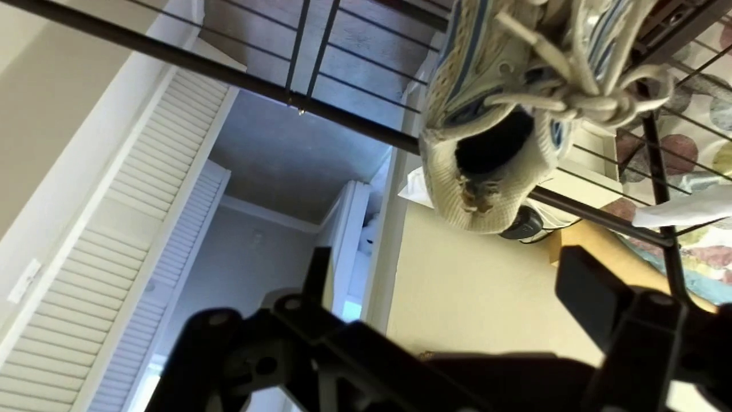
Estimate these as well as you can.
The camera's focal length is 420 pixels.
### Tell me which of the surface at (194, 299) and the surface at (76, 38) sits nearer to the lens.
the surface at (76, 38)

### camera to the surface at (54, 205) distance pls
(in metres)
1.032 metres

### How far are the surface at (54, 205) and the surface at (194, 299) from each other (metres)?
1.240 metres

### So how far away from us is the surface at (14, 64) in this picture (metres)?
1.010 metres

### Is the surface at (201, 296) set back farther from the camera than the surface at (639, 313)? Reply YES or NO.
YES

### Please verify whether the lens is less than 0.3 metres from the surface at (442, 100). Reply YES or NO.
YES

